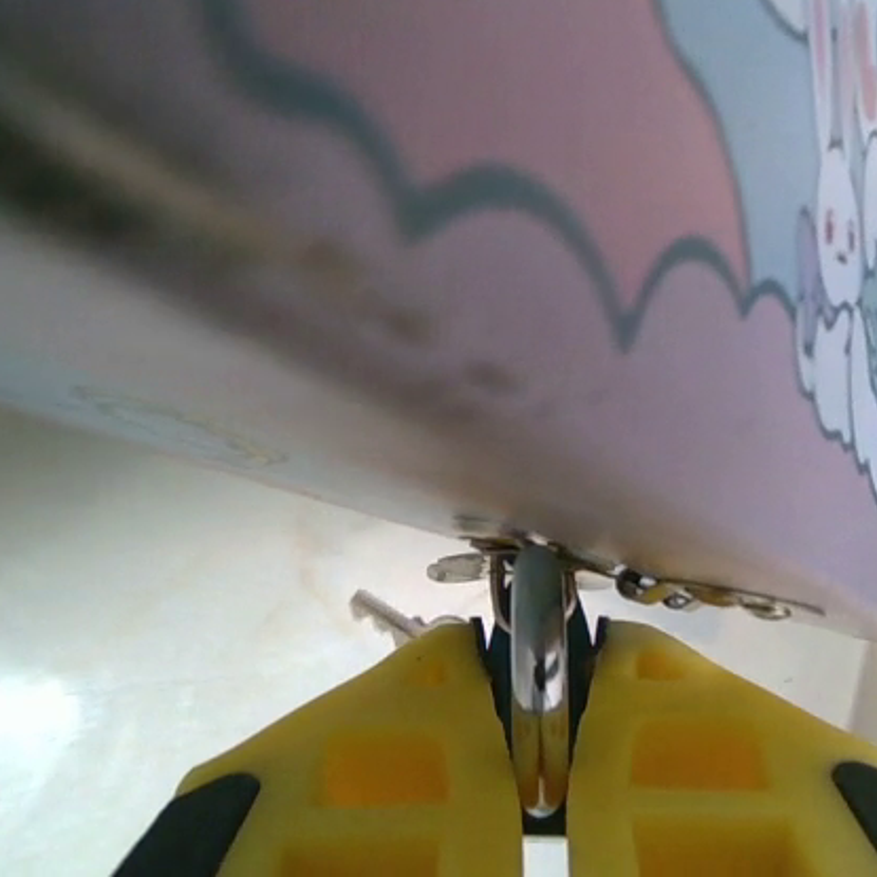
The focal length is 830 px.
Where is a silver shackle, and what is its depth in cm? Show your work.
Location: (535, 677)
Edge pixels: (544, 546), (544, 814)
Span in pixels = 814 − 546 = 268 px
Actual span ≈ 2.3 cm
Depth = focal length × actual span ÷ span in pixels = 830 × 2.3 ÷ 268 = 7.1 cm
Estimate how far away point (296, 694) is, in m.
0.146
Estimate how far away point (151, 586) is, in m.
0.119
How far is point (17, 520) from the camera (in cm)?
10.2
